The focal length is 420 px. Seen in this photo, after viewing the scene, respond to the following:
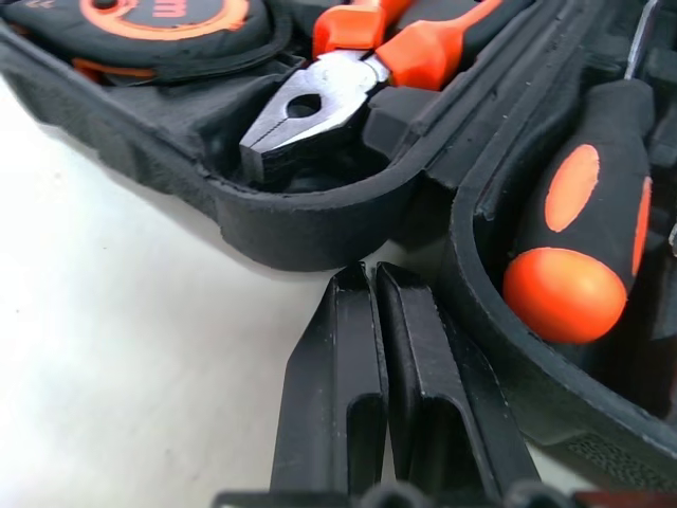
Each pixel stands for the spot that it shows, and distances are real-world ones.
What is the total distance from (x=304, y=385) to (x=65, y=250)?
0.077 metres

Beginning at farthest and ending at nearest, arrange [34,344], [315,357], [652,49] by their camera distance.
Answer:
1. [652,49]
2. [34,344]
3. [315,357]

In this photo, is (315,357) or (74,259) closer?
(315,357)

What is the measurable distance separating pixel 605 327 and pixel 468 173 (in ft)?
0.120

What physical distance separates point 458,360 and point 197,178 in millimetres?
58

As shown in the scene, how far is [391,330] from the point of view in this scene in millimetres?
71

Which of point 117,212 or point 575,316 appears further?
point 117,212

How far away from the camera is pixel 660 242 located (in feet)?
0.335

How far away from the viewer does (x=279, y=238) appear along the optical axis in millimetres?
80

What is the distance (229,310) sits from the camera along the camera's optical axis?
0.321 feet

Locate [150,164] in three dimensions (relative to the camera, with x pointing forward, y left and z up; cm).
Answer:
(8.9, 4.0, 2.0)

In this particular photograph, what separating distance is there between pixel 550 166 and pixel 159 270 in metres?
0.094

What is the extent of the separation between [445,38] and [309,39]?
4.0cm

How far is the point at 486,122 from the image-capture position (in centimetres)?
9.0

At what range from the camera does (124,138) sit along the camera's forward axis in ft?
0.289

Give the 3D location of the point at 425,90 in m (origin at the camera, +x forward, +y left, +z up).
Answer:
(0.096, -0.020, 0.038)

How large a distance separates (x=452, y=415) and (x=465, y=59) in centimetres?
9.4

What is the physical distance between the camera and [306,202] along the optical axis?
0.242 feet

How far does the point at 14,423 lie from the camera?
0.266 ft

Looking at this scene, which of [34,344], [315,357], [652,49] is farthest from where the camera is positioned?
[652,49]

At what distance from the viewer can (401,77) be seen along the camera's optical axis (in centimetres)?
10.2

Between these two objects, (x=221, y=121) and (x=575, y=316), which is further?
(x=221, y=121)

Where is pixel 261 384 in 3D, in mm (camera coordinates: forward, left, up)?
(89, 16, -28)
